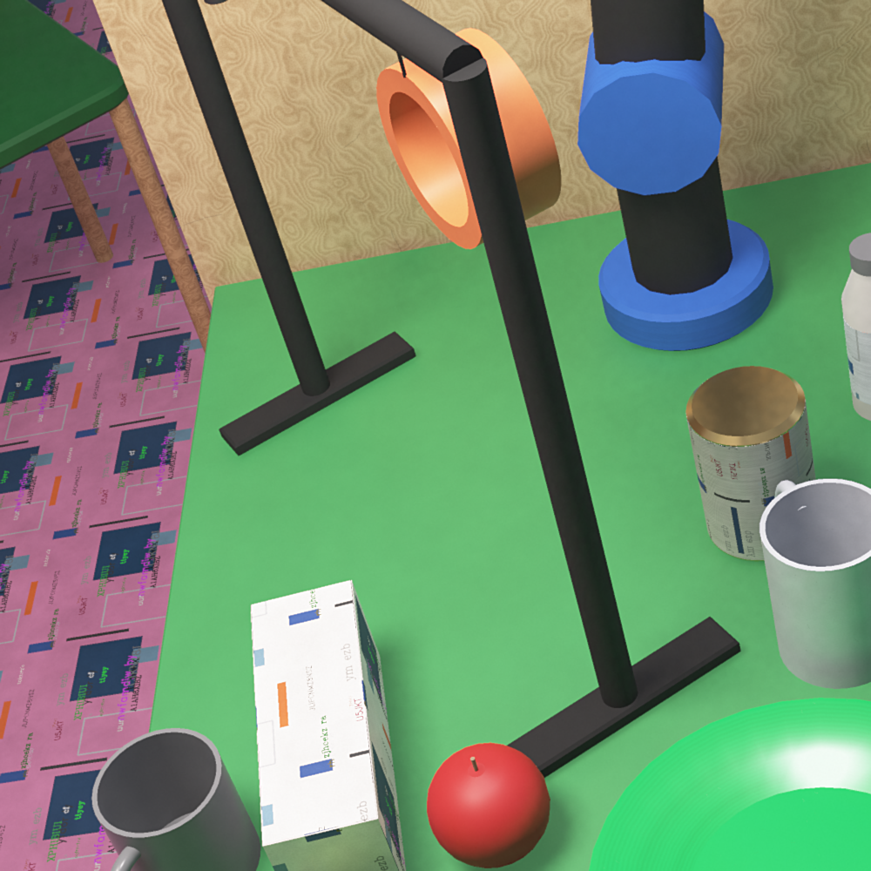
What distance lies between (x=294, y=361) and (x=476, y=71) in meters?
0.581

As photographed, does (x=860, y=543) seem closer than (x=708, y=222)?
Yes

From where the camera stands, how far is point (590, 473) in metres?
1.304

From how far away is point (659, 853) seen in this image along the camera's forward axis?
1045 millimetres

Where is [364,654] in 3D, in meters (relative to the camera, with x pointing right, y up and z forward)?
(-0.044, -0.135, 1.144)

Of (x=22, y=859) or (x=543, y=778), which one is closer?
(x=543, y=778)

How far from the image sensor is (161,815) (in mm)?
1143

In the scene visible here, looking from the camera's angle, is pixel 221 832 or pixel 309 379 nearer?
pixel 221 832

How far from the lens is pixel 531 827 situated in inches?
41.06

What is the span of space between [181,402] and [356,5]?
1711 mm

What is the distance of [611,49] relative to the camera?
1252 mm

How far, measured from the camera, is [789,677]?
44.48 inches

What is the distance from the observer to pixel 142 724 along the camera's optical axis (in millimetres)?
2141

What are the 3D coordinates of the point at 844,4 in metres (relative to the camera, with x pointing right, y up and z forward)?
(0.311, 0.328, 1.416)

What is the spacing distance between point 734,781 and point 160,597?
132.5 cm

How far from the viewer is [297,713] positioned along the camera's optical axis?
1098 mm

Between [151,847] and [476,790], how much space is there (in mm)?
188
